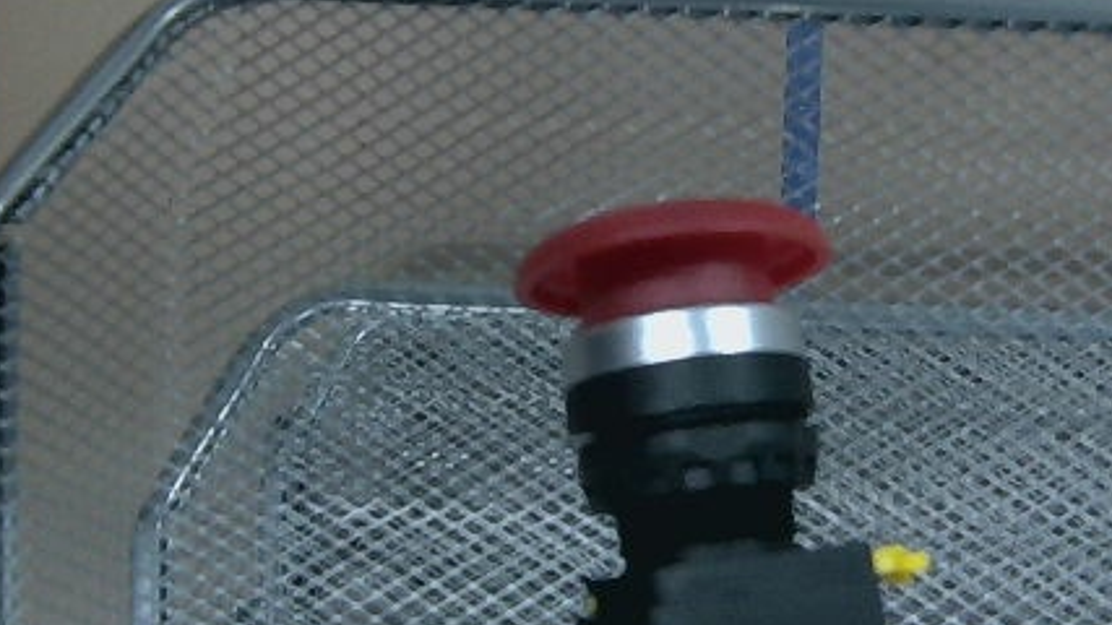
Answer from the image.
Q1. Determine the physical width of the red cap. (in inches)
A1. ~0.5in

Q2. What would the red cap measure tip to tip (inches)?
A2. ~1.7in

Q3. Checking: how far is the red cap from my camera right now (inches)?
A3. ~6.4in

